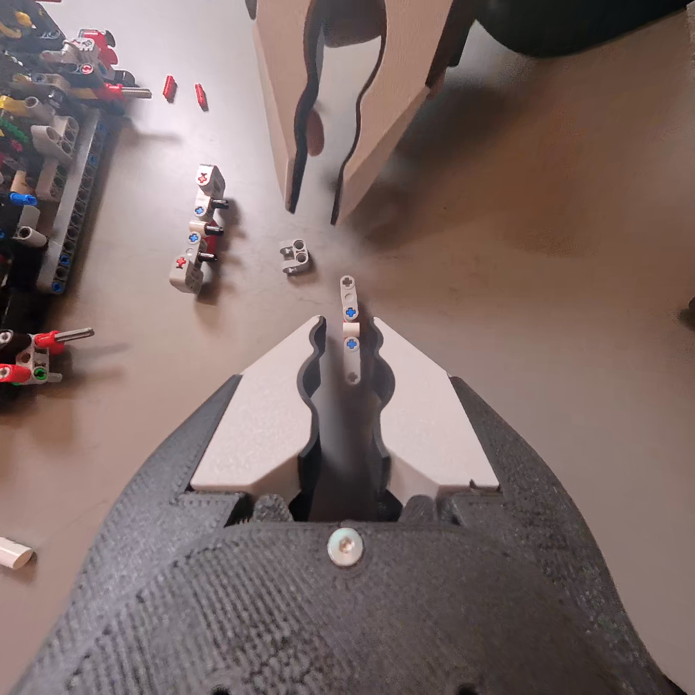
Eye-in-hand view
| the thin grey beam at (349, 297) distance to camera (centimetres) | 14.8 |
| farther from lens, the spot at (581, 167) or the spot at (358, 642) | spot at (581, 167) |
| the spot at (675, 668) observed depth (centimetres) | 12.7 |
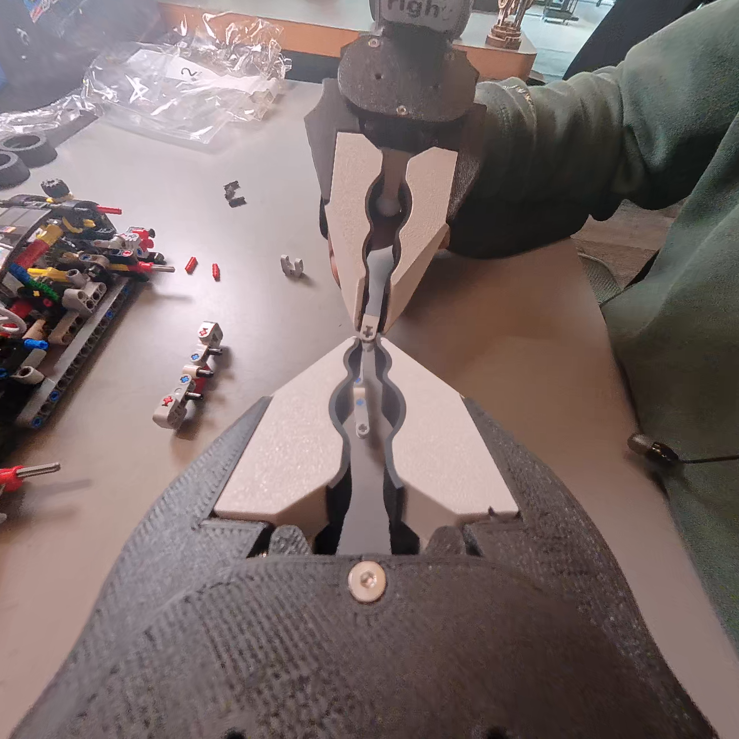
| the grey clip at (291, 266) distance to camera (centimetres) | 25.5 |
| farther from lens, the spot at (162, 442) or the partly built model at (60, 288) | partly built model at (60, 288) |
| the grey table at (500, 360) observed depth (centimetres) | 22.8 |
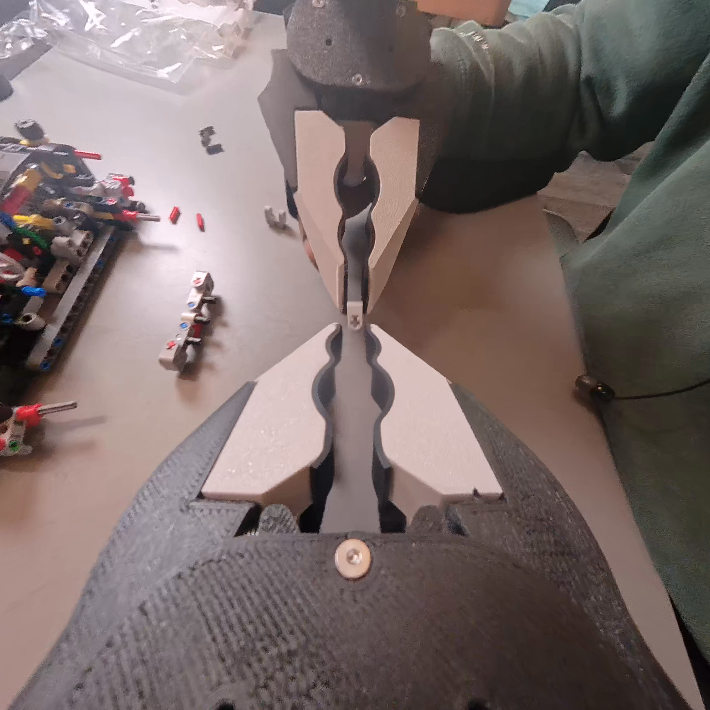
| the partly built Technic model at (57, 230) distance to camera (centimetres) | 20.0 |
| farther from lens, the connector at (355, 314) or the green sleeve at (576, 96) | green sleeve |
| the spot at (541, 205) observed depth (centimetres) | 31.6 |
